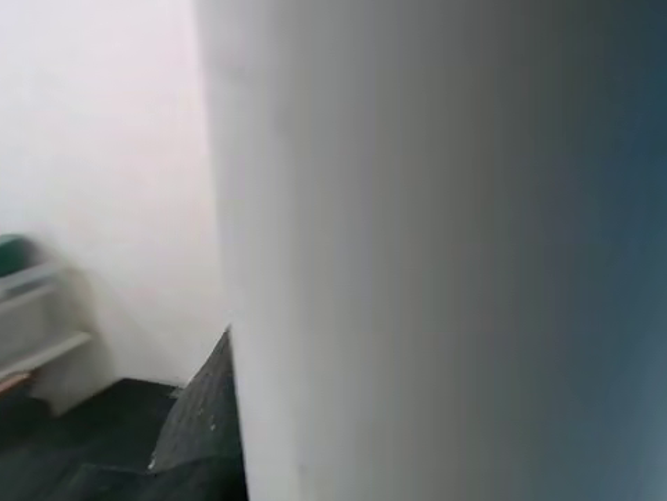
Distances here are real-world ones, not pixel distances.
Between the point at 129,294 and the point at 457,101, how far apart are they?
2.938 ft

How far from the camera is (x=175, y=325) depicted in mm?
863

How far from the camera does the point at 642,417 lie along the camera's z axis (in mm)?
63

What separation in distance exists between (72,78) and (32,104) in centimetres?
9.4

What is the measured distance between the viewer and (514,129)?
0.05 m

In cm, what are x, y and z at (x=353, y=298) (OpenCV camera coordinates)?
(0.2, 0.5, 6.1)

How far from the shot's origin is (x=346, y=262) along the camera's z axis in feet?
0.20

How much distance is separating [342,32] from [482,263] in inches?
1.10

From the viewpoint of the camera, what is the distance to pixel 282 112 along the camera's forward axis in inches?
2.61

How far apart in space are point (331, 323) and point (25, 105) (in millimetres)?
938

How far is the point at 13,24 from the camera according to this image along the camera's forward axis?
0.81 meters

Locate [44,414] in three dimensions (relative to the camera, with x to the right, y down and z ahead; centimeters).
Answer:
(-48.0, 27.3, 94.4)

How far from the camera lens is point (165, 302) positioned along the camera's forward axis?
2.812ft

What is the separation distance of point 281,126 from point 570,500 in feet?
0.18

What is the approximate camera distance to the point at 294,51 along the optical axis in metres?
0.06

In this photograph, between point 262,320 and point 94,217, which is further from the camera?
point 94,217

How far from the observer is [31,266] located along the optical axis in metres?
0.95

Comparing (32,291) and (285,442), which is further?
(32,291)

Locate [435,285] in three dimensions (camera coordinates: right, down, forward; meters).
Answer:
(0.010, 0.004, 0.057)

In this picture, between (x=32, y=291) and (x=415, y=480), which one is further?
(x=32, y=291)
